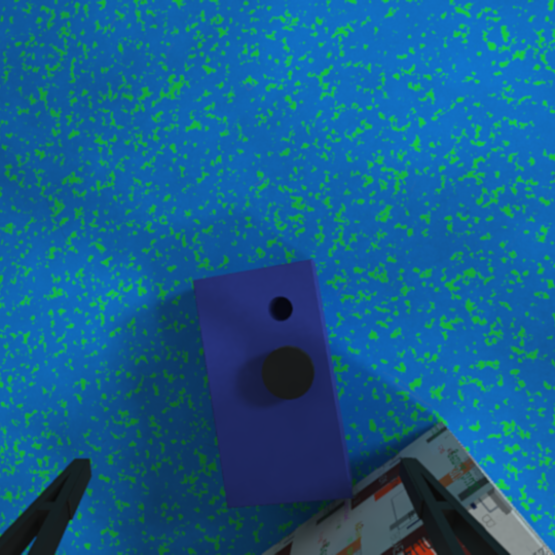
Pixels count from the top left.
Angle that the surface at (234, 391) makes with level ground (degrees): 0°
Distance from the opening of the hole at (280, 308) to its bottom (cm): 2 cm
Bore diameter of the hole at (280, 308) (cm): 1 cm
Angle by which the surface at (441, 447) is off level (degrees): 90°
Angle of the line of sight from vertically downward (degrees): 8°
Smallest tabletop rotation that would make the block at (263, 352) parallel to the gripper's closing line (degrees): 81°
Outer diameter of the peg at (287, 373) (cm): 2 cm
